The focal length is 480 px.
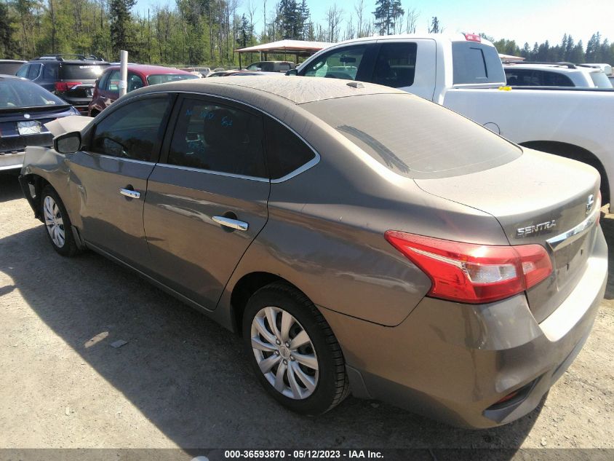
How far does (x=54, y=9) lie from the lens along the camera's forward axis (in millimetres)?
50739

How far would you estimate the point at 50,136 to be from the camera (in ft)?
22.1

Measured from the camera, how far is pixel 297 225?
7.39 ft

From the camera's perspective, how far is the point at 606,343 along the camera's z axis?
10.6 ft

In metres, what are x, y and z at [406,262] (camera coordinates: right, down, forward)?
(0.39, 0.13, 1.89)

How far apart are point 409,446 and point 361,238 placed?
3.69 feet

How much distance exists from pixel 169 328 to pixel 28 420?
3.47 feet

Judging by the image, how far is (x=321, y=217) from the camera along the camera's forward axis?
7.09 ft

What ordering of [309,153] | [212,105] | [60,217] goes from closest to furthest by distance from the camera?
[309,153]
[212,105]
[60,217]

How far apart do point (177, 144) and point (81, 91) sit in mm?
9460

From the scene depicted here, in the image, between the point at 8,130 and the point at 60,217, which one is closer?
the point at 60,217

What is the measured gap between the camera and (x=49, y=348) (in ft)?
10.3

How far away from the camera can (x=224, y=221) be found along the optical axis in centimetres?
258

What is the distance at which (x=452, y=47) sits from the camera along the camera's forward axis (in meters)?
5.73

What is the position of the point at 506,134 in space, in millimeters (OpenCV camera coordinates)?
(2031, -976, 4838)

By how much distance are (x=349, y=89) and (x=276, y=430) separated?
202 cm

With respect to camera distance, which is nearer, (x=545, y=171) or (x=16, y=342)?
(x=545, y=171)

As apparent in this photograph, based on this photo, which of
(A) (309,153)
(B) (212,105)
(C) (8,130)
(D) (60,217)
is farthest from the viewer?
(C) (8,130)

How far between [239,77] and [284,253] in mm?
1447

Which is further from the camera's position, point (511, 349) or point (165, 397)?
point (165, 397)

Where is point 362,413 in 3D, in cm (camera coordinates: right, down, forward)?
(30, 99, 259)

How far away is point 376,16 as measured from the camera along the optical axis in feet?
251

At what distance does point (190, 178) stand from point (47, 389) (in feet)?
4.84
